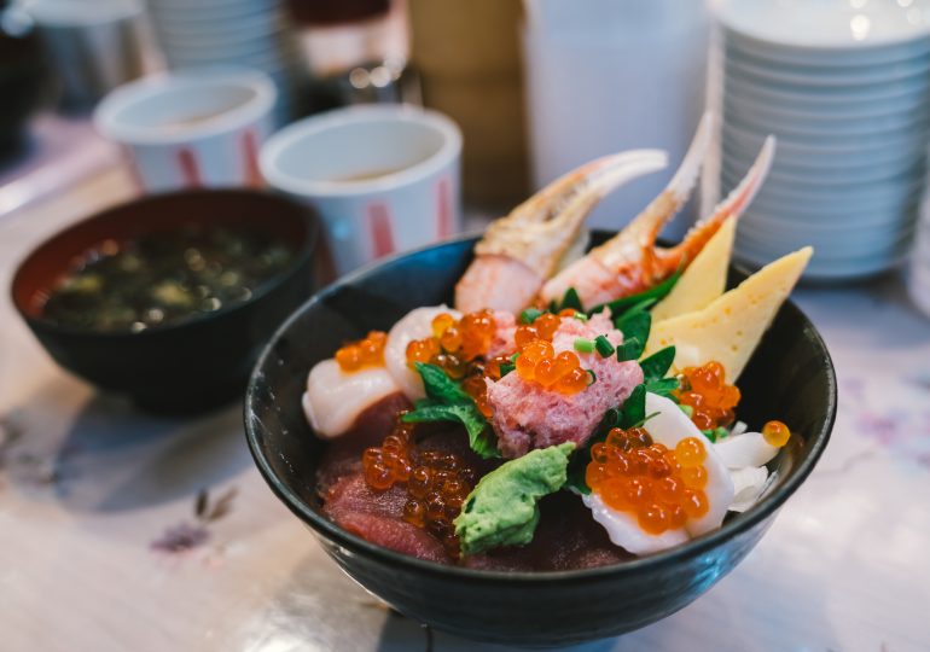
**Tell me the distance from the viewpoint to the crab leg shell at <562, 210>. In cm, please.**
43.5 centimeters.

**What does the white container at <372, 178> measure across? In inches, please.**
3.0 inches.

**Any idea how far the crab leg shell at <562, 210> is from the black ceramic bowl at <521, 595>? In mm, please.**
154 millimeters.

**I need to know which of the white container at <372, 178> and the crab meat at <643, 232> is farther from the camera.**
The white container.

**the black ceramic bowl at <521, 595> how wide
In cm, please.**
13.3 centimeters.

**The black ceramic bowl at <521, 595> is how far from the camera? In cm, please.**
31.9 centimeters.

